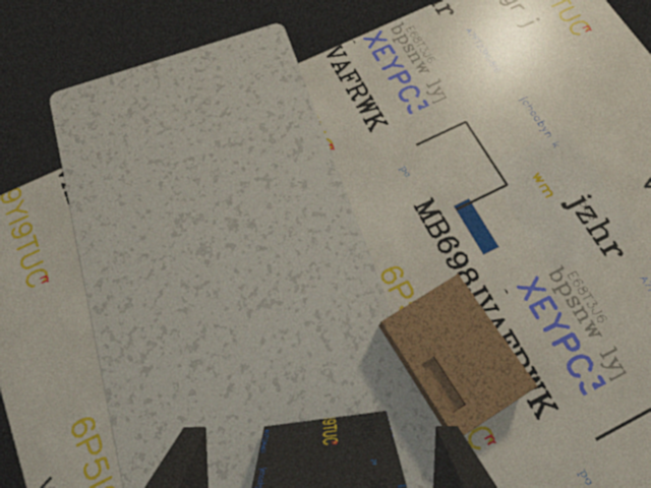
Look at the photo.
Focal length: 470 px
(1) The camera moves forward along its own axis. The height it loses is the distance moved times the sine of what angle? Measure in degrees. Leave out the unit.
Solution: 74
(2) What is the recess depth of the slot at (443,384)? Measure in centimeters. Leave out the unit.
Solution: 0.6
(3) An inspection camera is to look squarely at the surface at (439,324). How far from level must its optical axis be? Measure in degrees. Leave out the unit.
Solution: 90
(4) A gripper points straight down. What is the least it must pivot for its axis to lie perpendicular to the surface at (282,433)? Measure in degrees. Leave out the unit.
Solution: 64
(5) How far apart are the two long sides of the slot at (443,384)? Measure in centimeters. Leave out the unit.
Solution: 1.1
